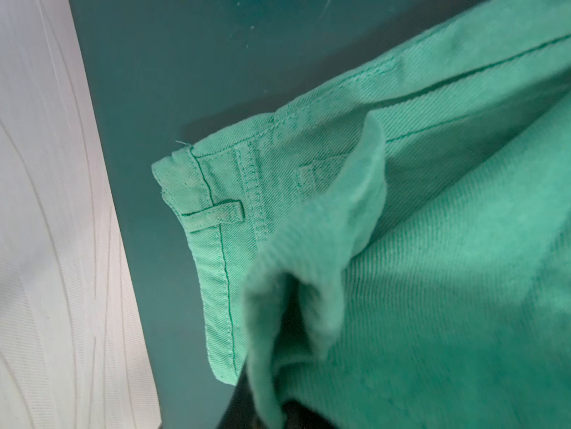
Can you tell how far pixel <542, 40> is from the camera?
(a) 5.0 cm
(b) 9.4 cm
Answer:
b
Work out how much farther pixel <188, 67> lies from the camera than pixel <292, 178> does.
(a) 9.5 cm
(b) 3.1 cm
(c) 6.5 cm
(d) 4.5 cm
Answer:
b
How far is pixel <49, 397> from me, looking through this camera?
(a) 14.9 cm
(b) 23.3 cm
(c) 9.5 cm
Answer:
b
What distance is the waistband at pixel <215, 237> from the camera at?
(a) 16.8 cm
(b) 9.4 cm
(c) 5.3 cm
Answer:
a
Let me know the depth of pixel <53, 408>.
(a) 118.5 cm
(b) 69.2 cm
(c) 40.4 cm
(d) 23.6 cm
Answer:
d
From where this photo was taken, how far away is pixel <165, 272>?
(a) 51.6 cm
(b) 23.9 cm
Answer:
b
